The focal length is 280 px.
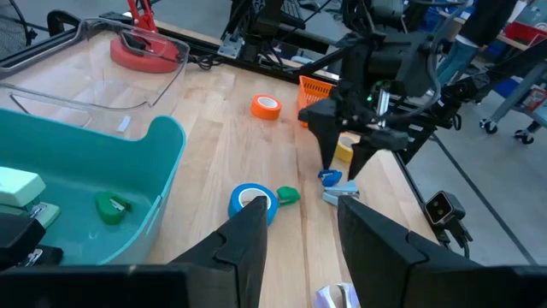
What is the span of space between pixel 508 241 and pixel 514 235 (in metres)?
0.075

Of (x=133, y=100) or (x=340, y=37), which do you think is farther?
(x=340, y=37)

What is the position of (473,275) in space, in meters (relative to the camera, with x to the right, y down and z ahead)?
(0.030, 0.018, 0.042)

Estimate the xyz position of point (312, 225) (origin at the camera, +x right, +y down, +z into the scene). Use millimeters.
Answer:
(50, 94, 379)

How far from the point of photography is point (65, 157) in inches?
11.97

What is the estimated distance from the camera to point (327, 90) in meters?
0.675

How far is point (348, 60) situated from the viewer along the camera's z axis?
393 millimetres

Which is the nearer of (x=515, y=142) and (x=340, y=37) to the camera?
(x=340, y=37)

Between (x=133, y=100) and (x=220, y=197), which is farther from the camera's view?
(x=133, y=100)

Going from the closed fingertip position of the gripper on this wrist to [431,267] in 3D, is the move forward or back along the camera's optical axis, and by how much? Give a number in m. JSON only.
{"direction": "back", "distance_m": 0.054}

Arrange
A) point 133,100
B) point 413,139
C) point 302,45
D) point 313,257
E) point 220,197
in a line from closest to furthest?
1. point 313,257
2. point 220,197
3. point 133,100
4. point 413,139
5. point 302,45

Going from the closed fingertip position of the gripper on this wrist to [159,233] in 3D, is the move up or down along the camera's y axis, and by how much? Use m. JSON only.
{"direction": "down", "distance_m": 0.065}

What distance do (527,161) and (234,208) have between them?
399.5 cm

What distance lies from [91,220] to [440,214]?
1.579ft

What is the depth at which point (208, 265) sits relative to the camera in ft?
0.189

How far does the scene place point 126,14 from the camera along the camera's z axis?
736 mm

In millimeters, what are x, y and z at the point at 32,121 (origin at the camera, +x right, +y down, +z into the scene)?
(-253, -36, 284)

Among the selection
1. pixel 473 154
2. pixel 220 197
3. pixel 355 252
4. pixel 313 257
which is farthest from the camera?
pixel 473 154

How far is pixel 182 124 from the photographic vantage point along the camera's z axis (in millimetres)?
472

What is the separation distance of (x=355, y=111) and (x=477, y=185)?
2576 mm

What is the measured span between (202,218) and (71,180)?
154 millimetres

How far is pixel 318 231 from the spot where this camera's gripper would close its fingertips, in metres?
0.281

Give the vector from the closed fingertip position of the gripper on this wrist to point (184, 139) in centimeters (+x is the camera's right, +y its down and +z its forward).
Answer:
(-9.3, -3.4, 14.2)

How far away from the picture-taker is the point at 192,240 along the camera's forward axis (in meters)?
0.310

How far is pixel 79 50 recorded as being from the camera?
560 millimetres

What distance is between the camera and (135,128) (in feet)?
1.019

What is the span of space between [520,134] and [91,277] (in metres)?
4.626
